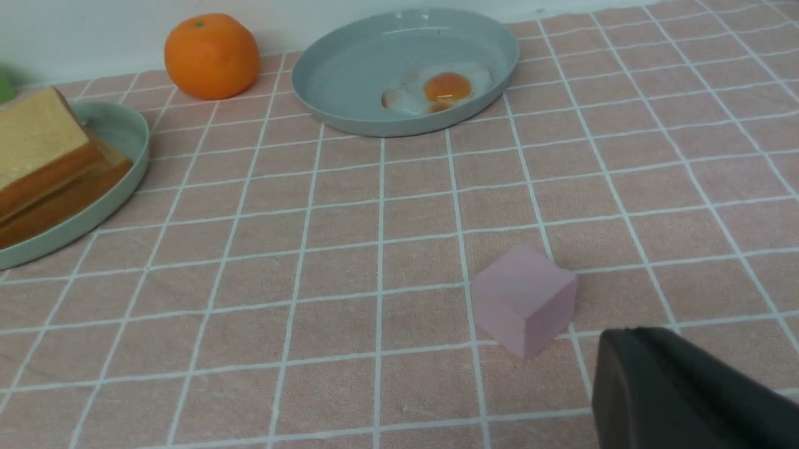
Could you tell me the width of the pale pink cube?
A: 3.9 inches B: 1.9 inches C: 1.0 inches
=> B
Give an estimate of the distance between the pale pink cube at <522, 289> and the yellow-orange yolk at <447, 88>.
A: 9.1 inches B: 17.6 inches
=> A
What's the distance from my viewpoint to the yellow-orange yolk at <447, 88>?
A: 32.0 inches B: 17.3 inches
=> B
